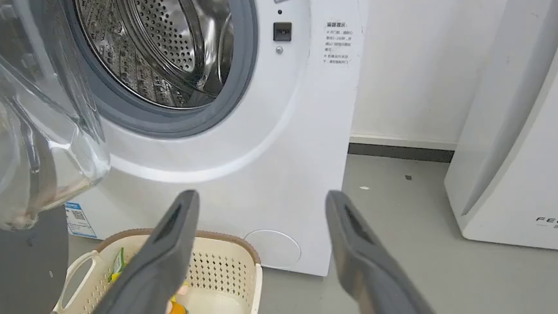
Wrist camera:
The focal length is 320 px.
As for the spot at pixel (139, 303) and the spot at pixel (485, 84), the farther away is the spot at pixel (485, 84).
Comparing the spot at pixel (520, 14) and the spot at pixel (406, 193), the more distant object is the spot at pixel (406, 193).
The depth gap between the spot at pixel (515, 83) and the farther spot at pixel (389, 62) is 29.4 centimetres.
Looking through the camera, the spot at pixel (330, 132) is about 44.7 centimetres away.
